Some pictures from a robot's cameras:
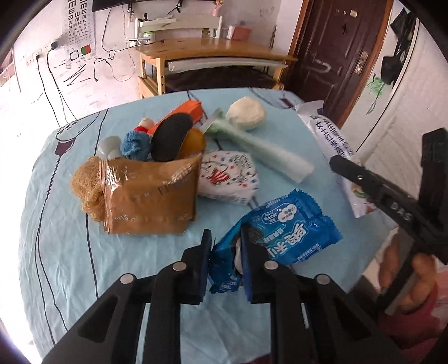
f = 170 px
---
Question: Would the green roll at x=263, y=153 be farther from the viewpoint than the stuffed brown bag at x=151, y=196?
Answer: Yes.

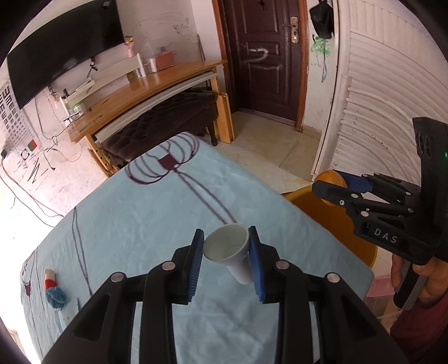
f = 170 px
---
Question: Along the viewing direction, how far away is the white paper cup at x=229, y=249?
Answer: About 113 mm.

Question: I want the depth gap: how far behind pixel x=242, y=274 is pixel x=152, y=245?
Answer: That's about 61 mm.

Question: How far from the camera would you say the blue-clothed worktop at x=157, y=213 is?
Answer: 210 mm or so.

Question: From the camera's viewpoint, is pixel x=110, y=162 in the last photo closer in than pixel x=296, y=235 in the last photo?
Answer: No.

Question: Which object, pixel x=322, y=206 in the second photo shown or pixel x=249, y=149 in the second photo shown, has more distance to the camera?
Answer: Pixel x=249, y=149 in the second photo shown lies farther out.

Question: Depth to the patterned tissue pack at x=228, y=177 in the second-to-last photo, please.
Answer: Its depth is about 159 mm.

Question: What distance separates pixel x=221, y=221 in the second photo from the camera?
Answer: It's roughly 192 mm from the lens.

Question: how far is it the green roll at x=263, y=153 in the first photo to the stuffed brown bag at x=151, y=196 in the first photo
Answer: Roughly 141 mm.

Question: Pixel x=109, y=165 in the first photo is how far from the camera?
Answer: Somewhere near 99 mm.

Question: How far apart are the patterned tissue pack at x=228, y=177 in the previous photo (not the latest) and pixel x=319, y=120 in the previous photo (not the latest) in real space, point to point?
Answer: It's about 116 mm.

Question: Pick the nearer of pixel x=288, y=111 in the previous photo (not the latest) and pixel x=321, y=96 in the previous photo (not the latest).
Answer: It's pixel x=288, y=111 in the previous photo (not the latest).

